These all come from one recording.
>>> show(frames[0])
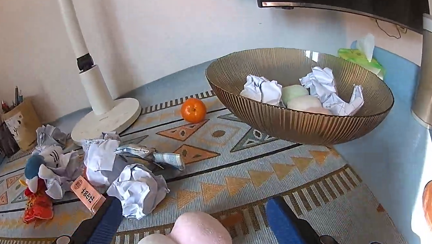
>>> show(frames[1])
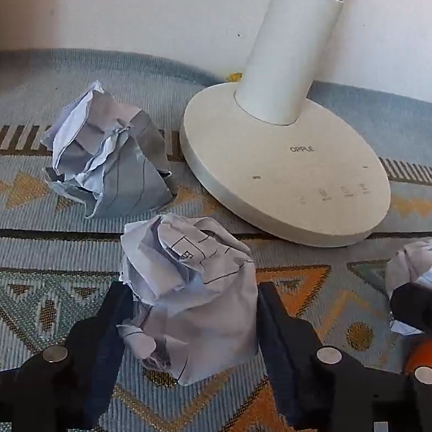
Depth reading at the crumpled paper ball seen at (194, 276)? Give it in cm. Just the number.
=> 10.4
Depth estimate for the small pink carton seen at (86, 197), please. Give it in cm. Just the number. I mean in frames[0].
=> 17.3
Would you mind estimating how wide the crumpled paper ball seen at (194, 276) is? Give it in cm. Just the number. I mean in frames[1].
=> 4.1
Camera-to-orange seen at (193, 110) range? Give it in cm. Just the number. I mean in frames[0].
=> 29.4
